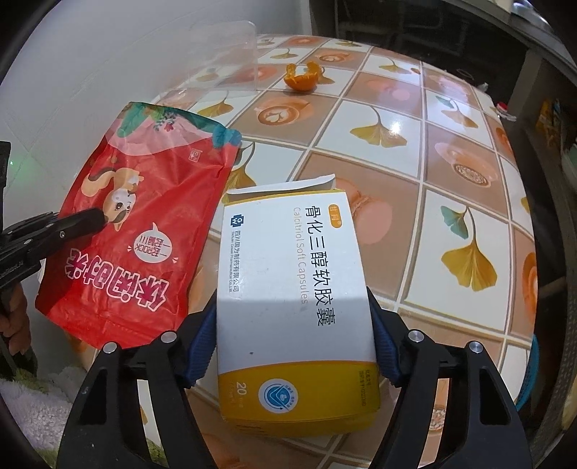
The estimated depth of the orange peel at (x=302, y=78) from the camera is 20.4 cm.
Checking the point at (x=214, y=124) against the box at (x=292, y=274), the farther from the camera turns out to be the point at (x=214, y=124).
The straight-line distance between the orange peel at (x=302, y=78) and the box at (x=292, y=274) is 22.4 cm.
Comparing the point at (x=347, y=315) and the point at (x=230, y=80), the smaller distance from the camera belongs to the point at (x=347, y=315).
